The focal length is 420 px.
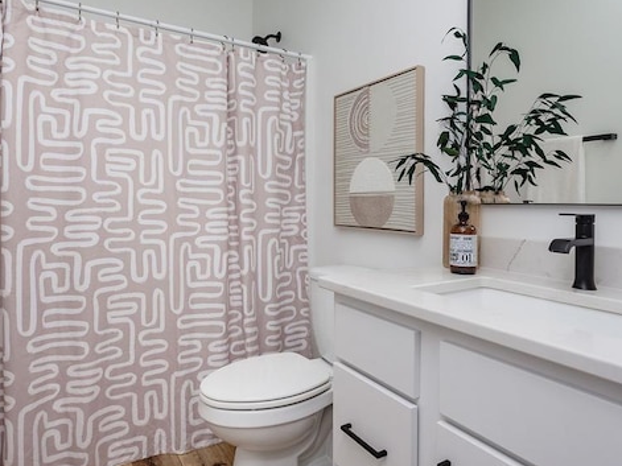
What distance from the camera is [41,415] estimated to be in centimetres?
155

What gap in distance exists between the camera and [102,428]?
5.48 feet

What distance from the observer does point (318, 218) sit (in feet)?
6.97

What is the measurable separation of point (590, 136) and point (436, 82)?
55 centimetres

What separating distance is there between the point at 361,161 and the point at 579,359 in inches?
52.2

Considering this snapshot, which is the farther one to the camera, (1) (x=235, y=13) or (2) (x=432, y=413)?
(1) (x=235, y=13)

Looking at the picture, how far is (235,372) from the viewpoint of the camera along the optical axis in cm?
152

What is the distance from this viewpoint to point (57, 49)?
1.53m

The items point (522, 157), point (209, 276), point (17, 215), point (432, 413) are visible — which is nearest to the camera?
point (432, 413)

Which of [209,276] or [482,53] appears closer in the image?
[482,53]

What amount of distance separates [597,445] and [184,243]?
61.5 inches

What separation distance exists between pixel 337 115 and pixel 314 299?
836 millimetres

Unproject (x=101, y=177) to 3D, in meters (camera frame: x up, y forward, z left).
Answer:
(0.22, 1.63, 0.83)

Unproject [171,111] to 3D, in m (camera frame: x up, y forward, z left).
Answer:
(0.52, 1.77, 0.60)

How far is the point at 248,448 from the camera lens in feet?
4.55

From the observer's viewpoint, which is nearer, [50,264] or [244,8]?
[50,264]

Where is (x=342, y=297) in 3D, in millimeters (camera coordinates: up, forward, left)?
(-164, 1078, -79)

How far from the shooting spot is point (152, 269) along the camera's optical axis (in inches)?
68.7

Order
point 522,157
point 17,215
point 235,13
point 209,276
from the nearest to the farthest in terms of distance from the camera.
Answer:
point 522,157
point 17,215
point 209,276
point 235,13

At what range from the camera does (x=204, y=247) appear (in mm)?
1858

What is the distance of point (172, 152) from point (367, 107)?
2.77 ft

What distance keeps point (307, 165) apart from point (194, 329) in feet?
3.15

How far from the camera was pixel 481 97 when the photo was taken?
1.32m
